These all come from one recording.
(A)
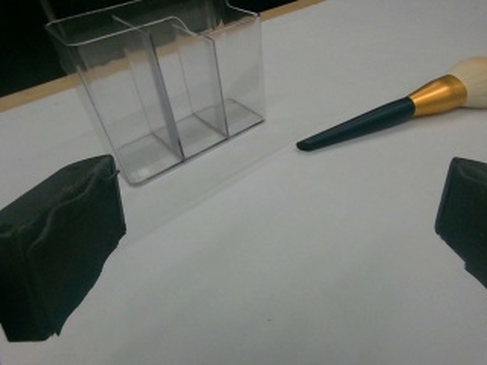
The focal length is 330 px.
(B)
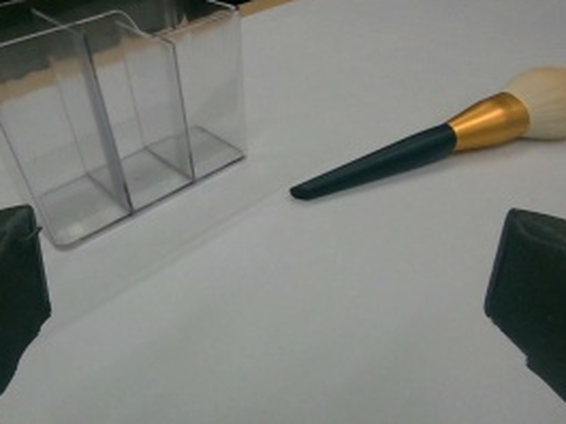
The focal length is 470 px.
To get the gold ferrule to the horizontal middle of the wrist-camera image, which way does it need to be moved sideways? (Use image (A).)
left
